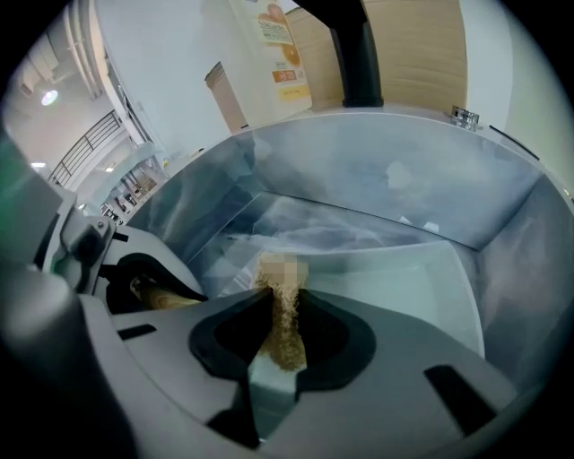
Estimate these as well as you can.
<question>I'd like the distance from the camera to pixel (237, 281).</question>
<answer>16.6cm from the camera.</answer>
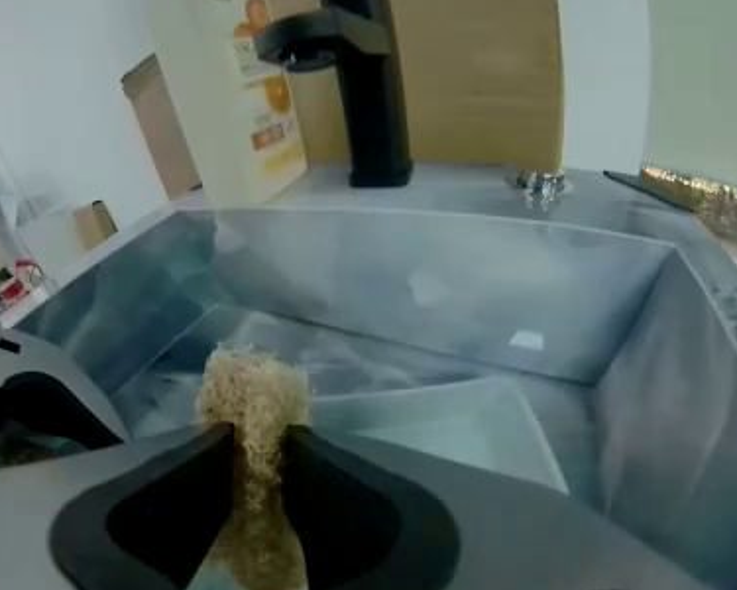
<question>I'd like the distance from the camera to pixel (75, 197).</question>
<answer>60.1cm from the camera.</answer>
